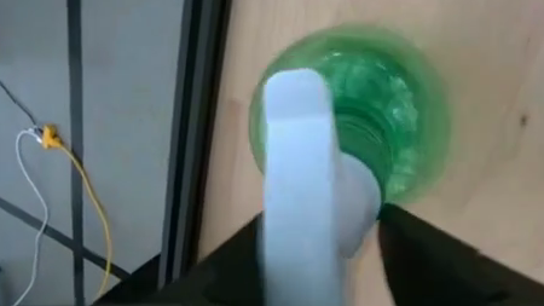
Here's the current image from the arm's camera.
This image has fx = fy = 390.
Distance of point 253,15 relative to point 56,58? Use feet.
5.4 ft
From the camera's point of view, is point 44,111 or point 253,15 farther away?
Point 44,111
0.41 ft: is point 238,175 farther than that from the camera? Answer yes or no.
Yes
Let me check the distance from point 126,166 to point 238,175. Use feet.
4.8 ft
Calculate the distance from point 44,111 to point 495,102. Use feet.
6.2 ft
